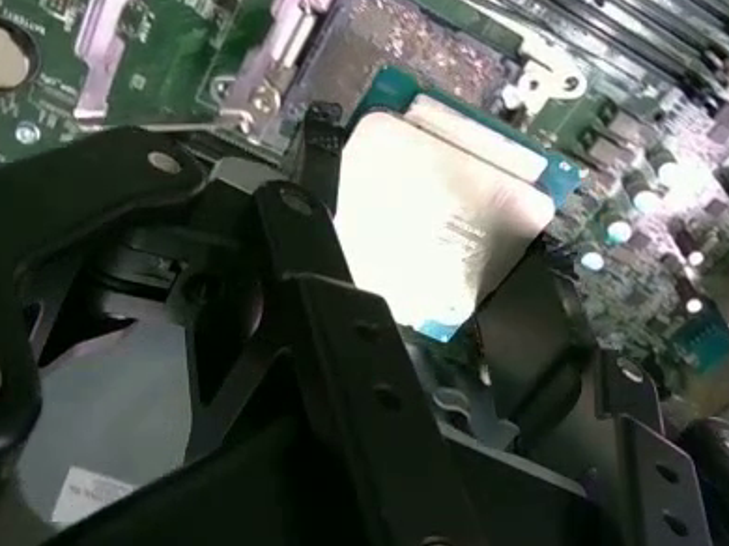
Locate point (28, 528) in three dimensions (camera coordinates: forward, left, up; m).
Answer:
(0.063, 0.029, -0.022)

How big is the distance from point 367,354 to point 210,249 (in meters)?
0.032

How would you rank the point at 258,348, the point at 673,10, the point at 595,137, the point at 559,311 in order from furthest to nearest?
the point at 595,137 → the point at 673,10 → the point at 559,311 → the point at 258,348

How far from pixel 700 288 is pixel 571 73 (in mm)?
101

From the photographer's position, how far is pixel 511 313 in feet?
0.486

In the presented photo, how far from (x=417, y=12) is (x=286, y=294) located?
0.151m

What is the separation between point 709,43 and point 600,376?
151 millimetres

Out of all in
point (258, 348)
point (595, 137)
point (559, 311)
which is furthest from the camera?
point (595, 137)

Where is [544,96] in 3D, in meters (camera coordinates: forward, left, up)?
(0.229, -0.056, 0.055)

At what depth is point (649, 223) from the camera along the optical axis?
0.857 feet

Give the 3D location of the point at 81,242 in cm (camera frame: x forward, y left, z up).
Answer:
(8.6, 3.3, 0.4)

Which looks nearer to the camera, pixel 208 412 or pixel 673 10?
pixel 208 412

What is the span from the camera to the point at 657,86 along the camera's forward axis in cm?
23.1

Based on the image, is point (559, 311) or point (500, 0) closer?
point (559, 311)

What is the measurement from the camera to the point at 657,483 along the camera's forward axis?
89mm

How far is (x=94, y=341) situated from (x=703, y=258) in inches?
9.16

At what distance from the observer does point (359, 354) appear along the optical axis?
8.1 centimetres

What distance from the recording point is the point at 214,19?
223 mm

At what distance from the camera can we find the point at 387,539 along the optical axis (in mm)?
61

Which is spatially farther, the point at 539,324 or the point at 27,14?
the point at 27,14

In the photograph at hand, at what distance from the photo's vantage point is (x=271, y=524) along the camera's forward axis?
0.068 metres

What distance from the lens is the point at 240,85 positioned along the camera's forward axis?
0.230 metres
